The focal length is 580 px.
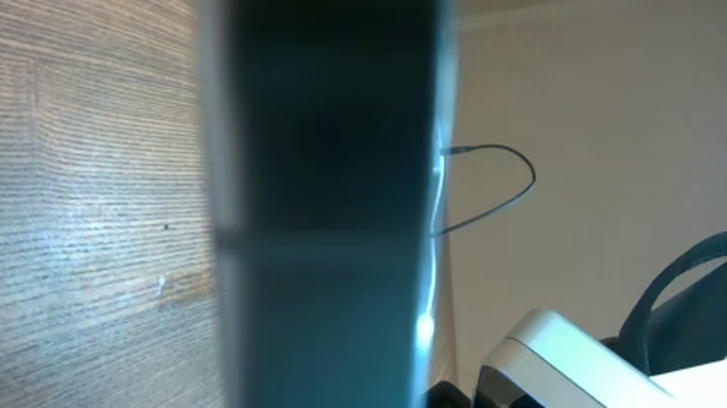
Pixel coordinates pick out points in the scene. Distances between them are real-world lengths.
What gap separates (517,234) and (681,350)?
794mm

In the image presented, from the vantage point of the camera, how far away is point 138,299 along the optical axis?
9.74 inches

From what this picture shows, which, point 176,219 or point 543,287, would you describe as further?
point 543,287

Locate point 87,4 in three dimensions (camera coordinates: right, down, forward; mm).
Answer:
(-113, -82, 229)

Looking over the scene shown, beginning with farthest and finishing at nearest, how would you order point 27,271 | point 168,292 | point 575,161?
1. point 575,161
2. point 168,292
3. point 27,271

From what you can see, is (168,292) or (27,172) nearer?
(27,172)

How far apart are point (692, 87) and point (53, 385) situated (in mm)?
966

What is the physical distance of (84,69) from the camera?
8.85 inches

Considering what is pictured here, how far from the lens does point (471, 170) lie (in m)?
1.00

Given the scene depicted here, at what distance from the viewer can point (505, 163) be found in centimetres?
98.1

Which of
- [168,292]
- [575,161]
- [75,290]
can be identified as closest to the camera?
[75,290]

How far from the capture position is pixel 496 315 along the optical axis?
0.99 meters

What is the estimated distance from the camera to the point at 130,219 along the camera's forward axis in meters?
0.24

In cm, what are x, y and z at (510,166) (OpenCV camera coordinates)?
(24.6, -6.3, 97.8)

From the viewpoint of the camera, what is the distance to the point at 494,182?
0.99 metres

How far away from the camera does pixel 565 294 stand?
0.96m

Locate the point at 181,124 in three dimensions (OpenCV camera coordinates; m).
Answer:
(-0.092, -0.040, 0.285)

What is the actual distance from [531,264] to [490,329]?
0.437 ft

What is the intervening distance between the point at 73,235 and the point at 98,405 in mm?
68

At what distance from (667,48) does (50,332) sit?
962 millimetres

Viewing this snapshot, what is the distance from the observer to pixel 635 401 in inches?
5.15

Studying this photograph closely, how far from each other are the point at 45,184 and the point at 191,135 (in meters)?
0.10
